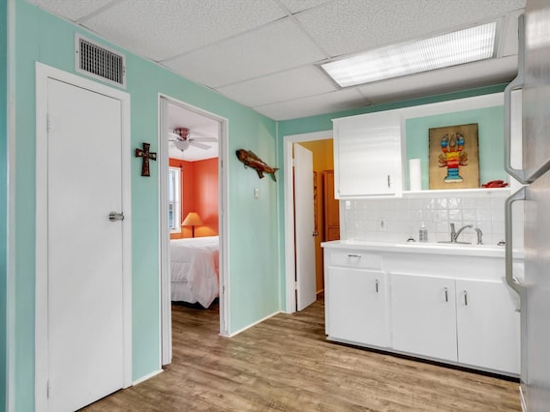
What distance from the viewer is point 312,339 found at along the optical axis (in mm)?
3239

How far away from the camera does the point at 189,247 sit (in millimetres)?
4588

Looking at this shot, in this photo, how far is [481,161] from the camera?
10.4 feet

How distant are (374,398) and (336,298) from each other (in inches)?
39.9

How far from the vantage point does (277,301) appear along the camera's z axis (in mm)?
4161

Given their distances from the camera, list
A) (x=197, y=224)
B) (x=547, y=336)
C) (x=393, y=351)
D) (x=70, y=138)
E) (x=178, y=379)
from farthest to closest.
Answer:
(x=197, y=224), (x=393, y=351), (x=178, y=379), (x=70, y=138), (x=547, y=336)

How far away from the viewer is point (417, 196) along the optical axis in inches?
132

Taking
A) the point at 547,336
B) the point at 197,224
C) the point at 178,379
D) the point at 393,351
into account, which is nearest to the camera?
the point at 547,336

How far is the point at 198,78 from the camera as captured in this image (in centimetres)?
291

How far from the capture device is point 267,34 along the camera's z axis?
7.25ft

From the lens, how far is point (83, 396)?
2040 mm

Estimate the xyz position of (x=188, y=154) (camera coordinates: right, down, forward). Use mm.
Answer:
(-1719, -1026, 6764)

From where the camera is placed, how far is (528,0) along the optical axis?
0.89m

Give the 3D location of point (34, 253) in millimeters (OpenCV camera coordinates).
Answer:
(-1303, 259, 1827)

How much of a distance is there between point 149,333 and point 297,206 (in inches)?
92.2

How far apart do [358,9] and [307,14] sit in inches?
11.4

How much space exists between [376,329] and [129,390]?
1965mm

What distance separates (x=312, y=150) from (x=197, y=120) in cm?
173

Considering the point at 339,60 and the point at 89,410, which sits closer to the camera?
the point at 89,410

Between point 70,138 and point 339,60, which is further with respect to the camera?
point 339,60

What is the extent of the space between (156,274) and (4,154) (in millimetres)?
1233

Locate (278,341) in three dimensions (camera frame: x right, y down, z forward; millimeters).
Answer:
(30, 1264, 3192)

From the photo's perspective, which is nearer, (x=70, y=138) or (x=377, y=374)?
(x=70, y=138)
